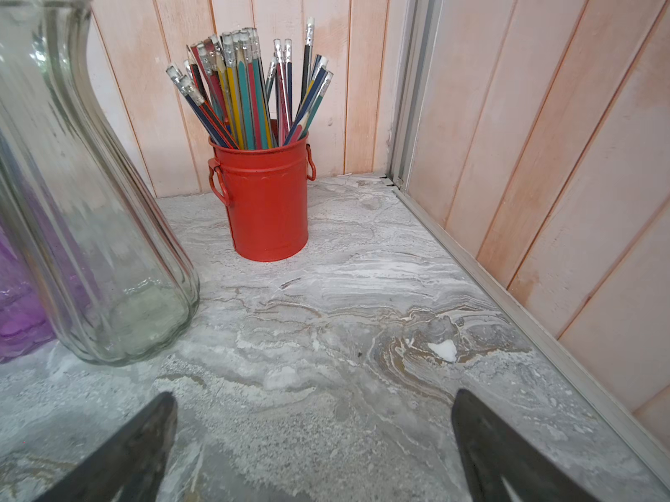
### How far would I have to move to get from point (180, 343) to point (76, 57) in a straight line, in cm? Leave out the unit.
18.9

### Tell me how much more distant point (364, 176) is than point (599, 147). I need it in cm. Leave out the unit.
21.7

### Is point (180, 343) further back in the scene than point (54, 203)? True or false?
True

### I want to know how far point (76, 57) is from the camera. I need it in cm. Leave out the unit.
13.1

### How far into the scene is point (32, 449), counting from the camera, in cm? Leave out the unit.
16.1

